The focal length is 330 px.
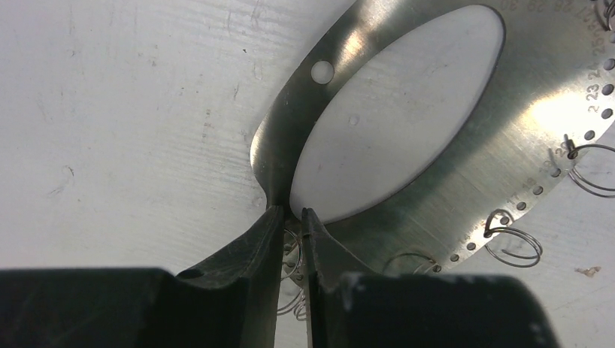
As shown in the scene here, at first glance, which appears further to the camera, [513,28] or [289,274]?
[289,274]

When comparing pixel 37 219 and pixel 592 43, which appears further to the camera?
pixel 37 219

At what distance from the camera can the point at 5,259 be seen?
17.2cm

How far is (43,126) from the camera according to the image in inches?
5.70

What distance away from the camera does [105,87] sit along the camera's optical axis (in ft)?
0.452

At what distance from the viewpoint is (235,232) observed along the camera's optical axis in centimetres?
16.0

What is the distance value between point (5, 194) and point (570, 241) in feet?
0.907

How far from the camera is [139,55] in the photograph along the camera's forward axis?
0.132 meters

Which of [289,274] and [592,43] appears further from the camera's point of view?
[289,274]

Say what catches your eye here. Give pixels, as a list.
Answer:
- keyring (505, 231)

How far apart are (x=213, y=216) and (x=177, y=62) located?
0.071m

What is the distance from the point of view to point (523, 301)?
3.2 cm

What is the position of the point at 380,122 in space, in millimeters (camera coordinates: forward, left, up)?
(138, -31, 22)

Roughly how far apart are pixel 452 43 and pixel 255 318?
0.120m

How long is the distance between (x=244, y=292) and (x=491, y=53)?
0.126 m

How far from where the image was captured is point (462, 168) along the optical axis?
14.4 cm

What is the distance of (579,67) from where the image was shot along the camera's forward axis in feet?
0.418

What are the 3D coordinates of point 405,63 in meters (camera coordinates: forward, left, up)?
(0.130, -0.039, 0.044)
